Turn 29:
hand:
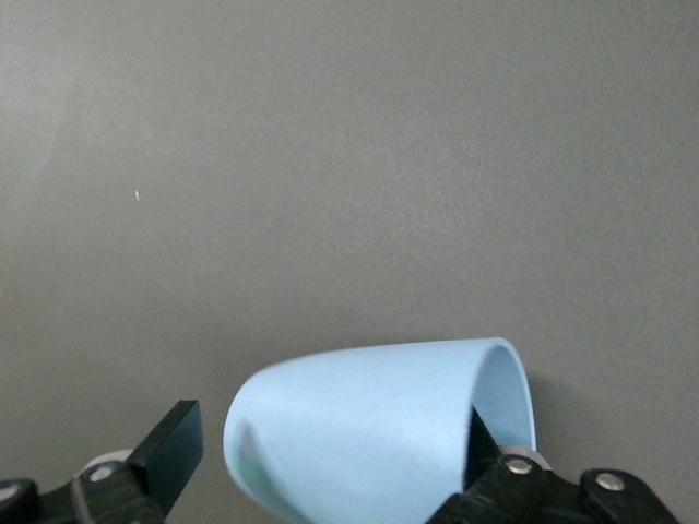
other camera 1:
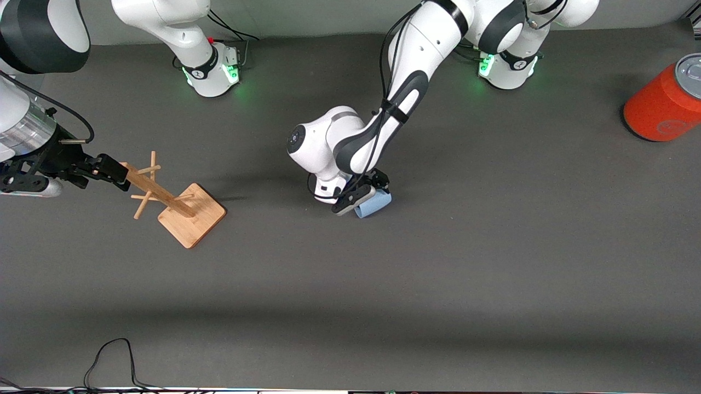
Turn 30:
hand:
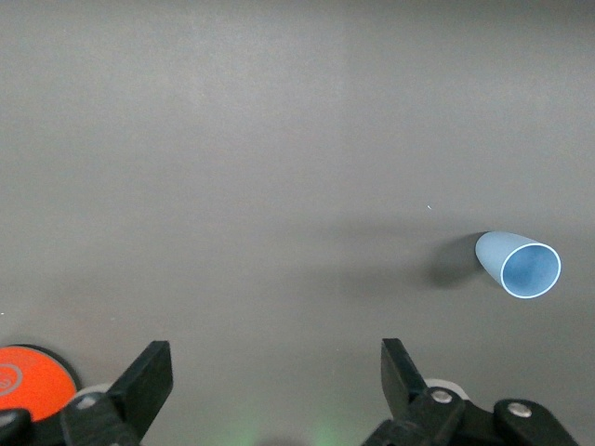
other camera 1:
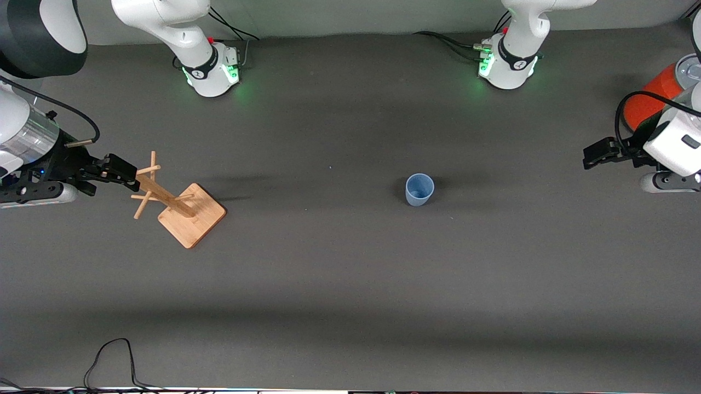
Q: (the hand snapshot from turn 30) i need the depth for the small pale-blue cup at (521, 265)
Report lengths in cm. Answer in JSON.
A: {"estimate_cm": 54.2}
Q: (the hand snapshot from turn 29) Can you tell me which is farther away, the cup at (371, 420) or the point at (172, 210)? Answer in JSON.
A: {"estimate": "point at (172, 210)"}
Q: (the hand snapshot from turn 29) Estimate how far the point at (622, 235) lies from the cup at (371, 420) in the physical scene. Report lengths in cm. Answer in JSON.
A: {"estimate_cm": 12.1}
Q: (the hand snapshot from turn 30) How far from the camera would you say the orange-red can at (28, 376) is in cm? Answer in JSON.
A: {"estimate_cm": 58.3}
